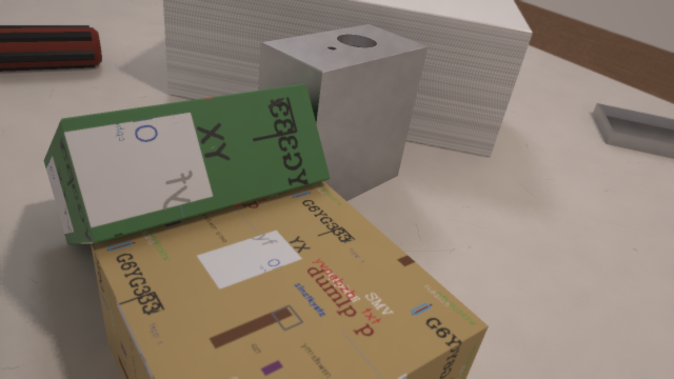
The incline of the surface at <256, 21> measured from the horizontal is 90°.
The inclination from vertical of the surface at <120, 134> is 37°.
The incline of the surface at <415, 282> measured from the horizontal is 0°.
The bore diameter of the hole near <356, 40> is 0.019m.
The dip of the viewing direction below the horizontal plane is 33°.
